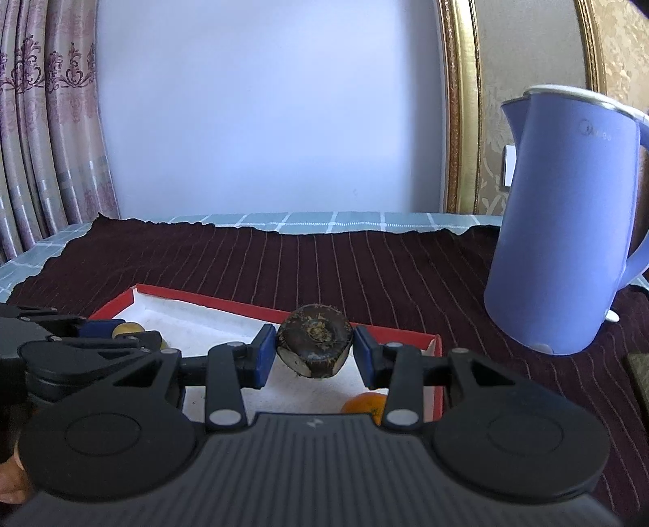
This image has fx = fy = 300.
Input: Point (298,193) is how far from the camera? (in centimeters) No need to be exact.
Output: ~83 centimeters
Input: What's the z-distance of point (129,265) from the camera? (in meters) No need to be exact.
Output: ~0.42 meters
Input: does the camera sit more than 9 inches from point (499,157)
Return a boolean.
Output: True
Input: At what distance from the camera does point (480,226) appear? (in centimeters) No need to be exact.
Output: ~42 centimeters
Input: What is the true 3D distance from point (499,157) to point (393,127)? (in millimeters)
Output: ~267 millimeters
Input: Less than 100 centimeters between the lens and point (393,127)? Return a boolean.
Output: True
